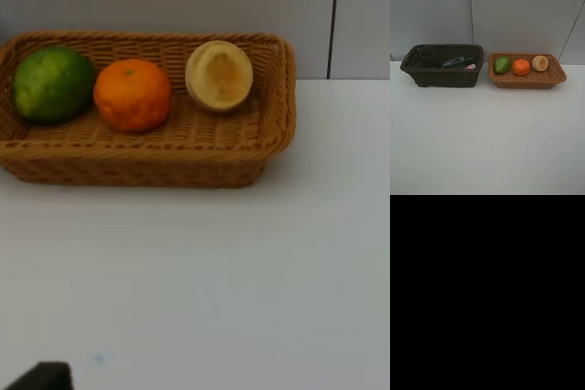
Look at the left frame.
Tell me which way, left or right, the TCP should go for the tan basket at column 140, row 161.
Left

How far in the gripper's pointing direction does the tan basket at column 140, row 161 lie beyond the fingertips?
429 millimetres

